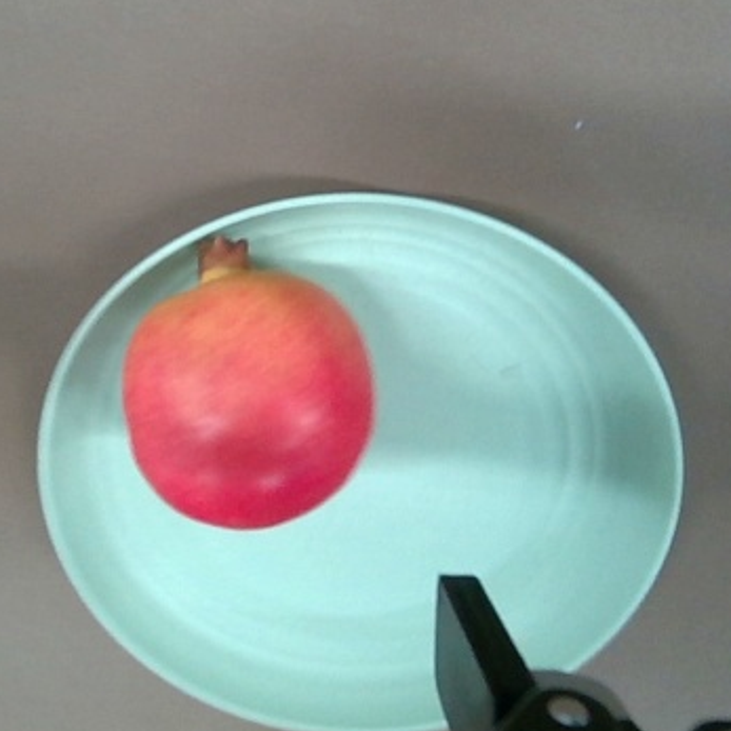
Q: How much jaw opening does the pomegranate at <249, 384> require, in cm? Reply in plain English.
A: A grasp on the pomegranate at <249, 384> requires a jaw opening of about 8.0cm.
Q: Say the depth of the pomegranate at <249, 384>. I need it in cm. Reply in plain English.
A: The depth of the pomegranate at <249, 384> is 23.4cm.
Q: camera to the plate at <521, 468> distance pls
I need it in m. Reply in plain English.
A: The range from the camera to the plate at <521, 468> is 0.306m.
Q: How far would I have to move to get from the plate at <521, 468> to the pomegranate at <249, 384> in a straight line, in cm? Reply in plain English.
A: The distance from the plate at <521, 468> to the pomegranate at <249, 384> is 13.0cm.
